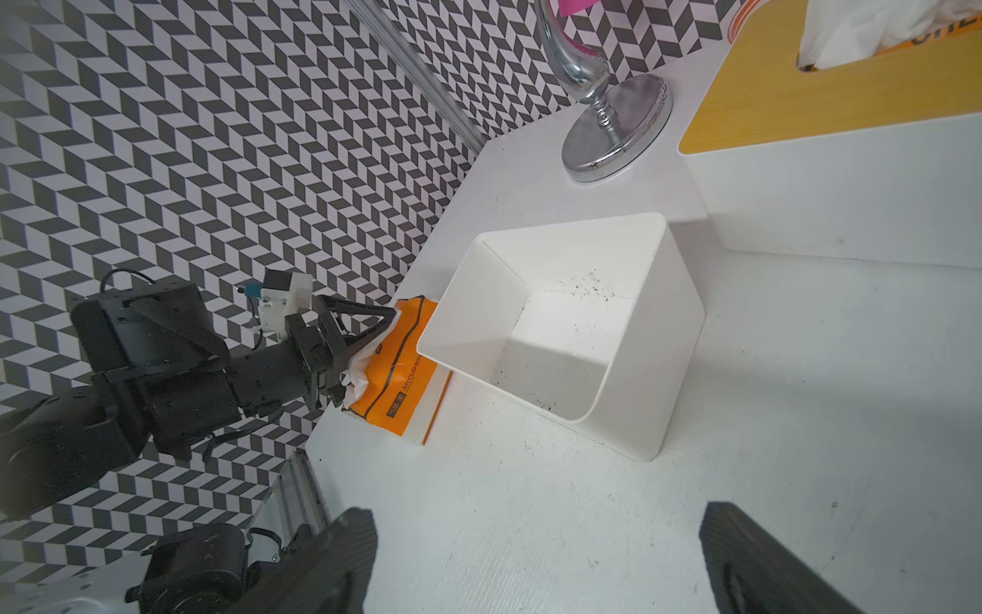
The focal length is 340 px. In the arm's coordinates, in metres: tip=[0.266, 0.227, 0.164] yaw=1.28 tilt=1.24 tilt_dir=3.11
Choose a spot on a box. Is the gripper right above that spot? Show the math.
Box: at (567, 318)
Spot straight below the gripper: (687, 571)
Gap right in the picture ≈ -0.054 m
Gap up in the picture ≈ 0.199 m
Picture right, in the arm's axes = (cos(yaw), sin(yaw)) = (cos(1.28), sin(1.28)) = (0.287, 0.958)
Picture up, in the arm's axes = (-sin(yaw), cos(yaw)) = (-0.958, 0.287)
Move = gap right * picture right + gap up * picture up = -0.054 * (0.287, 0.958) + 0.199 * (-0.958, 0.287) = (-0.206, 0.005) m
New position = tip + move = (0.266, 0.227) + (-0.206, 0.005) = (0.060, 0.232) m
Distance to move = sqrt((-0.206)^2 + 0.005^2) = 0.206 m
Lined up (within 0.02 m)? 0.206 >= 0.02, so no
